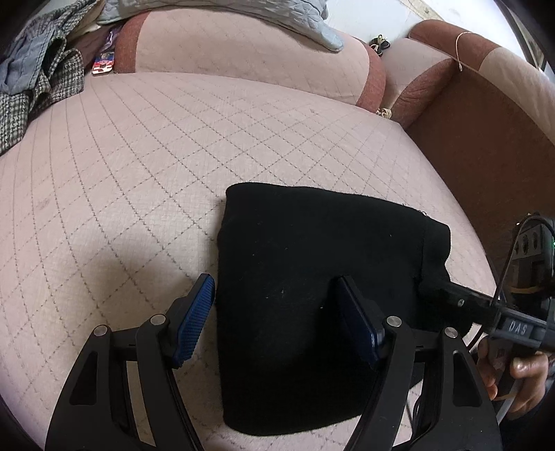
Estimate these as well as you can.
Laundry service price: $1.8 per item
Question: How far away from the viewer does the point at x=317, y=335 sit? A rough figure will do.
Answer: 102 millimetres

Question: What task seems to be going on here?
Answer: A gripper seems to be folding or handling a piece of black cloth.

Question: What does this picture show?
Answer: A folded piece of black fabric lies on a pale pink quilted surface with cushions around it, and a black gripper reaches in from the bottom of the frame.

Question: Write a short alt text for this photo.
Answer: Black gripper over folded dark cloth on a pink quilted seat.

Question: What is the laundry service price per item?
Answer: The laundry service price is $1.8 per item.

Question: Figure out whether the point near x=312, y=277 or the pink quilted sofa seat near x=156, y=156 is nearer the camera.
Answer: the point near x=312, y=277

Question: Say the depth of the point at x=385, y=243. A rough figure will do.
Answer: 144 millimetres

